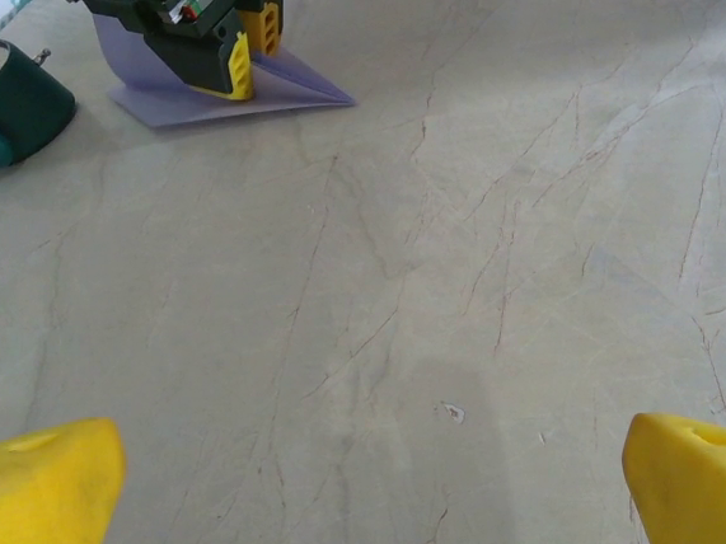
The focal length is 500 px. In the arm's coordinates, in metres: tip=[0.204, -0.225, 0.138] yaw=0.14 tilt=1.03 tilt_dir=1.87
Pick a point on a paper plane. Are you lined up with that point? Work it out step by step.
Paper plane: pixel (291, 87)
Where the gripper would land if lowered vertically: (450, 506)
Offset right in the picture ≈ -0.077 m
Offset up in the picture ≈ 0.243 m
Picture right, in the arm's axes = (cos(yaw), sin(yaw)) = (cos(0.14), sin(0.14)) = (0.990, 0.140)
Picture up, in the arm's axes = (-sin(yaw), cos(yaw)) = (-0.140, 0.990)
Move = offset right × picture right + offset up × picture up = -0.077 × (0.990, 0.140) + 0.243 × (-0.140, 0.990) = (-0.110, 0.230) m
New position = tip + move = (0.204, -0.225) + (-0.110, 0.230) = (0.094, 0.005) m
Length of the move = √((-0.110)² + 0.230²) = 0.255 m
Lined up (within 0.02 m)? 0.255 ≥ 0.02, so no
